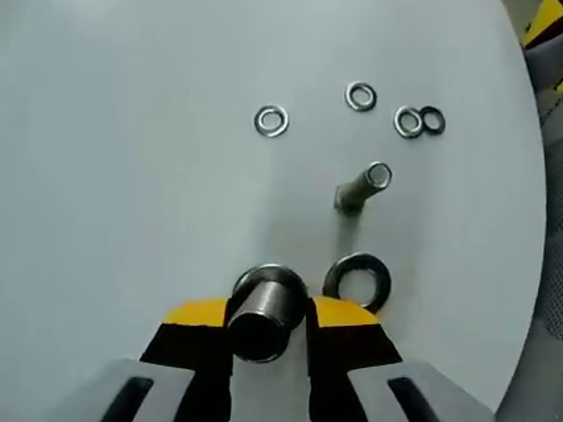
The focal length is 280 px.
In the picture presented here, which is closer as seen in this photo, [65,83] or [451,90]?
[451,90]

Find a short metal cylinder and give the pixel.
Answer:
(263,310)

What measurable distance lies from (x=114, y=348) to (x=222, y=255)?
0.353 feet

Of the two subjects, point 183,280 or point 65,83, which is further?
point 65,83

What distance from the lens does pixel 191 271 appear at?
15.0 cm

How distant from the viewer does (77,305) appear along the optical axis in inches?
6.00

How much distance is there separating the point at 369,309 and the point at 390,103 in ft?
0.393

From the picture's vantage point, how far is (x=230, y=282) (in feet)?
0.487

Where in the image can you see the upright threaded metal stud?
[361, 187]

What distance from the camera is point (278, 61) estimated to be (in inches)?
6.23

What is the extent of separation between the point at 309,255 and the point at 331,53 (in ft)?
0.411

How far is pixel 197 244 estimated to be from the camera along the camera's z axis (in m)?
0.151

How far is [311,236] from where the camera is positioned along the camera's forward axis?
14.8 cm

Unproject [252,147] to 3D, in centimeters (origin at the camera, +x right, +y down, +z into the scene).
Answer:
(-1.6, -3.6, 15.4)

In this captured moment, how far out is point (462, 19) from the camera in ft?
0.500

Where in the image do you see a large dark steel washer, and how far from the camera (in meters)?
(357, 280), 0.144 meters

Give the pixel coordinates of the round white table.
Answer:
(118,185)

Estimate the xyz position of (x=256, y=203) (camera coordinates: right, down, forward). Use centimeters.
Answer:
(-1.4, -0.4, 15.1)

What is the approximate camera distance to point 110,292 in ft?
0.498

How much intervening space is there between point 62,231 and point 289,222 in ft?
0.537
